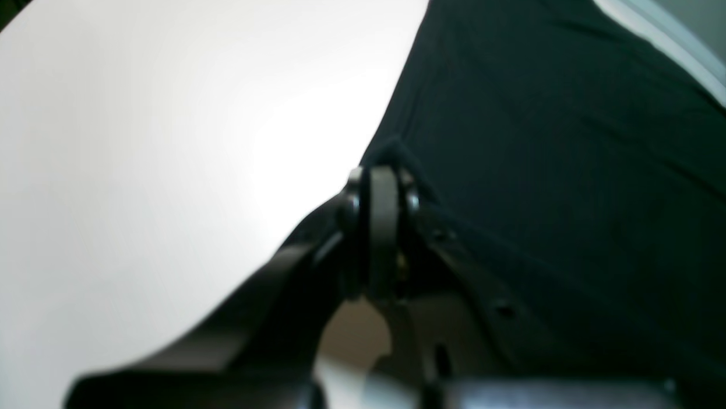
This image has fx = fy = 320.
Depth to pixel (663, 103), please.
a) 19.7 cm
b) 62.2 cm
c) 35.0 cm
c

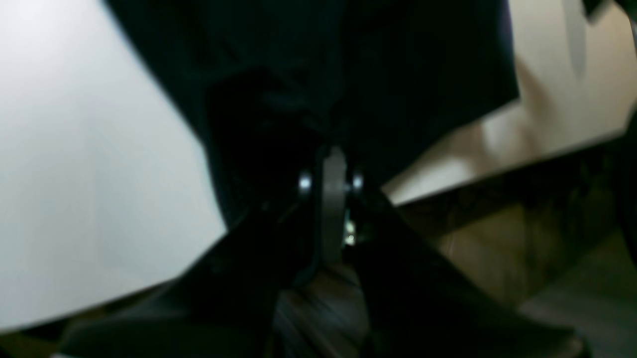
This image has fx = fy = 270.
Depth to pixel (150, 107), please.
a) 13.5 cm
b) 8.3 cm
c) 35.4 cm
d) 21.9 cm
a

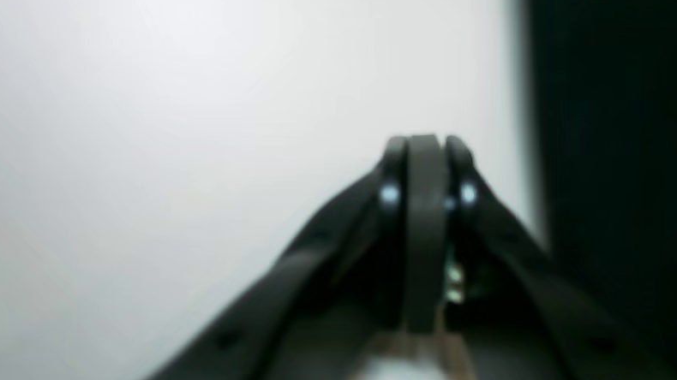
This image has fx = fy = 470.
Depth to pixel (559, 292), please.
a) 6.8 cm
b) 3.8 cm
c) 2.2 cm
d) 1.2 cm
a

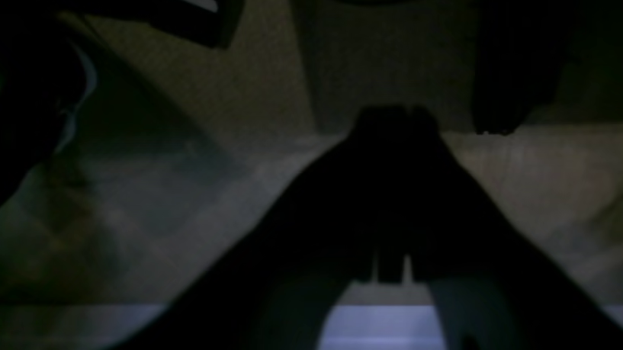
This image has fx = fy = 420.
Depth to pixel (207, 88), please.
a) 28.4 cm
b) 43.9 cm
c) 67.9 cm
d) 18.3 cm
c

